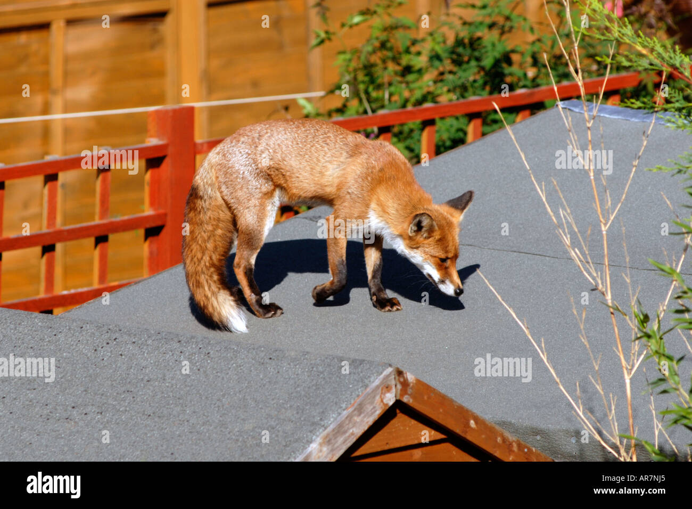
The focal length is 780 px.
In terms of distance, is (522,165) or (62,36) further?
(62,36)

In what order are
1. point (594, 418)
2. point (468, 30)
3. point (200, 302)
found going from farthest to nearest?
point (468, 30)
point (200, 302)
point (594, 418)

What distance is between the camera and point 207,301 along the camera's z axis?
454 cm

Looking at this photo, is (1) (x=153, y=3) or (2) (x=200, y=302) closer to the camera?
(2) (x=200, y=302)

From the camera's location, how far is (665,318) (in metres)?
4.51

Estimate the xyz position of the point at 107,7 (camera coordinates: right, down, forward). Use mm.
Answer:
(-2666, -2762, 8773)

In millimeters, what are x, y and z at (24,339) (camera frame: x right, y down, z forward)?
(-1522, 405, 3713)

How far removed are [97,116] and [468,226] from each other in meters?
4.89

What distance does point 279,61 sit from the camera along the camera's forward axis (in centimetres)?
923

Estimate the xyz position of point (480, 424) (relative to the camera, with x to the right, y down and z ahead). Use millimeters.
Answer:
(487, 617, 2842)

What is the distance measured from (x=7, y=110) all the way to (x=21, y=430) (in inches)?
266

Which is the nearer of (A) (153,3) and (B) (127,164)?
(B) (127,164)

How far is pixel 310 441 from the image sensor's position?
2.47 m

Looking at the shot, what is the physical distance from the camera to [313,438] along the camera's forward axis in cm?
247

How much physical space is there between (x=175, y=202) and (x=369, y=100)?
3.03 metres

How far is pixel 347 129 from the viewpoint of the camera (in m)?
6.66

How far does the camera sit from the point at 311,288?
5352 mm

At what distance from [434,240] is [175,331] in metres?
1.64

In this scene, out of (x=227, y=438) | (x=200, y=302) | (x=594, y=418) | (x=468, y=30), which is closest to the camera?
(x=227, y=438)

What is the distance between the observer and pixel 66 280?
8938 millimetres

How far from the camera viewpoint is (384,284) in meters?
5.43

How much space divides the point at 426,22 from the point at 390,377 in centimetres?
708

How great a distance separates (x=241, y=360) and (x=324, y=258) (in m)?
2.68
